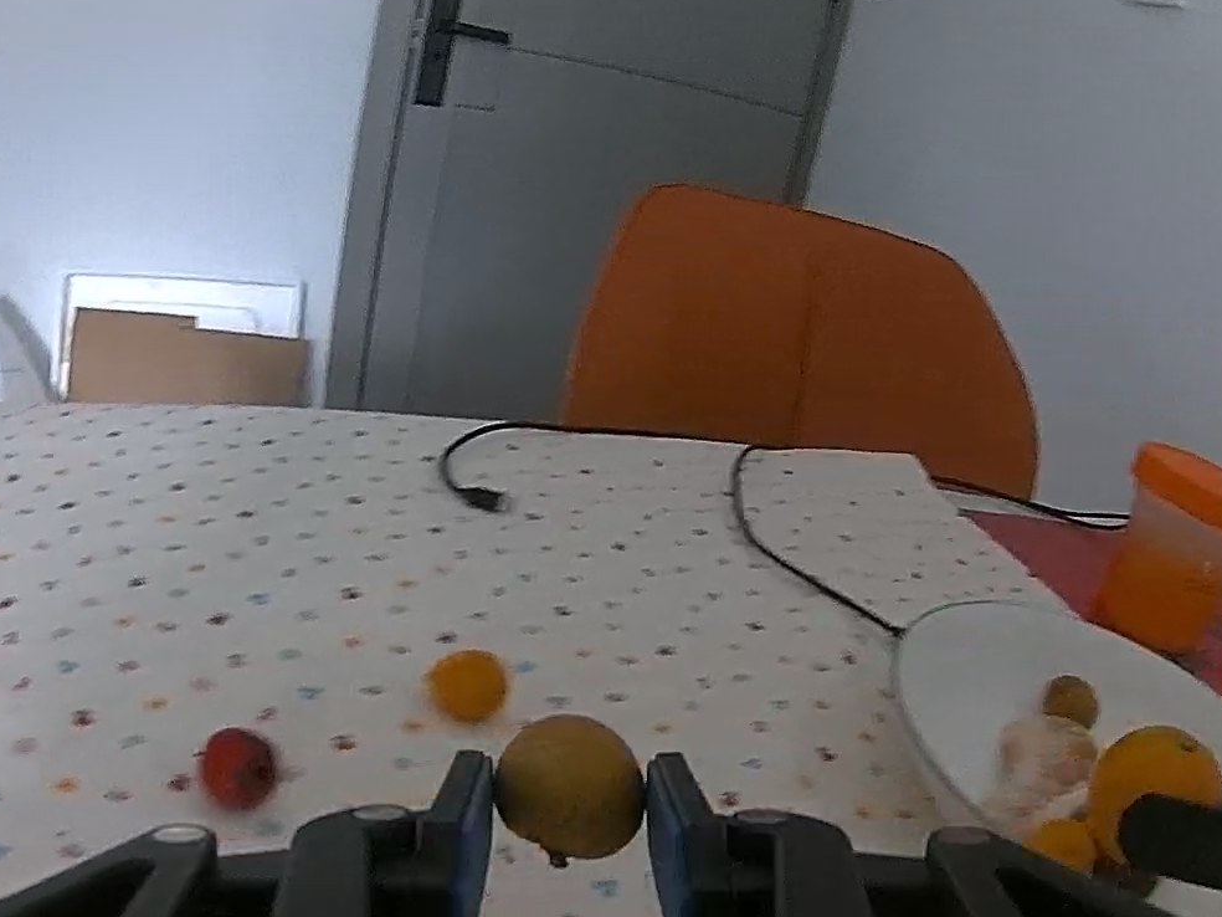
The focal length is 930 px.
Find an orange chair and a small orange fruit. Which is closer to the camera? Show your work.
Orange chair: at (802, 336), depth ≈ 82.9 cm
Small orange fruit: at (467, 682), depth ≈ 31.3 cm
Comparison: 31.3 < 82.9
Closer to the camera: small orange fruit
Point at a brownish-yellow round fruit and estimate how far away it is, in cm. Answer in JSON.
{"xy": [568, 783], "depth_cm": 14.3}
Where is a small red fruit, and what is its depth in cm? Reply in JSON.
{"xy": [239, 767], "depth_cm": 24.9}
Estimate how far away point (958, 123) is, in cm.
130.3
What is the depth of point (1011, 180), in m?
1.201
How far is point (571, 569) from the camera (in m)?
0.425
